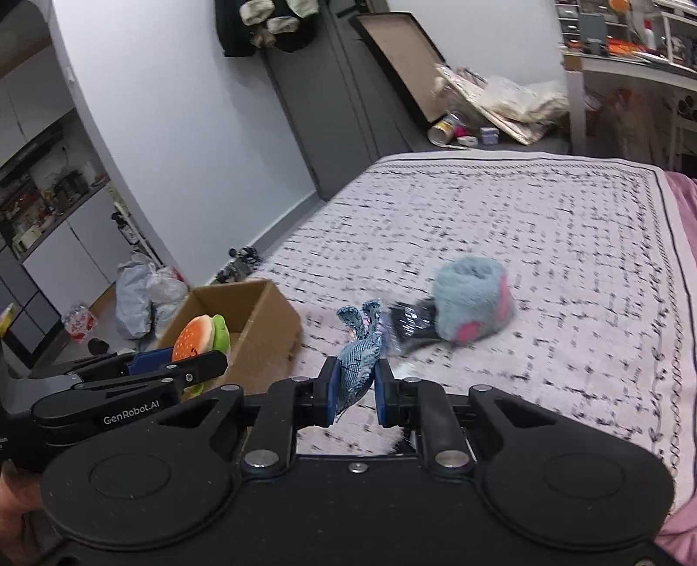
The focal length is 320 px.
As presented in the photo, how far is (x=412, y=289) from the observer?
418mm

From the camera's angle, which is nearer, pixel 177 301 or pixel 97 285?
pixel 177 301

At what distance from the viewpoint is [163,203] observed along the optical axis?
1.19 meters

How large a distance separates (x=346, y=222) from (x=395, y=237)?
127 mm

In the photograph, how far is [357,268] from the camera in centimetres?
49.2

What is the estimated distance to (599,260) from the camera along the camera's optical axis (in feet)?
1.08

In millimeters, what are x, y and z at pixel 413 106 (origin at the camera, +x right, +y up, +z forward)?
(159, 520, 829)

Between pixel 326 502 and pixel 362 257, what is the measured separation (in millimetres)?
470

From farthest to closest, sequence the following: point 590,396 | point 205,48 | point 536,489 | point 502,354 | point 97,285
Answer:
point 97,285 > point 205,48 > point 502,354 > point 590,396 > point 536,489

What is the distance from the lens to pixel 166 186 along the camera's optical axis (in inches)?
46.61

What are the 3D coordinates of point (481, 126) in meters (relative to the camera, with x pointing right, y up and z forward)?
(0.352, 0.460, 0.801)

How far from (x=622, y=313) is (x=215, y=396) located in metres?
0.37

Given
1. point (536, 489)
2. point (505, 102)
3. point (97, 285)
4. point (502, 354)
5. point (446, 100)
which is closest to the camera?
point (536, 489)

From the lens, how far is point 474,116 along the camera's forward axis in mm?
810

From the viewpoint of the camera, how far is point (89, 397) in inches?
4.41

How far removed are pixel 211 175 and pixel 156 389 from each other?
4.759 ft

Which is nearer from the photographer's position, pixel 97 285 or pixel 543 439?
pixel 543 439

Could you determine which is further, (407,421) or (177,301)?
(177,301)

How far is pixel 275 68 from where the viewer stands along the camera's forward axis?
4.515 feet

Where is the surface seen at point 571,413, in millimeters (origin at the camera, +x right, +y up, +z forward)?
(182, -108, 219)

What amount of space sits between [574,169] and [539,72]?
0.60 metres

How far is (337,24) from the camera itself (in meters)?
1.04

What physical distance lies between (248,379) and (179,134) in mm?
1324
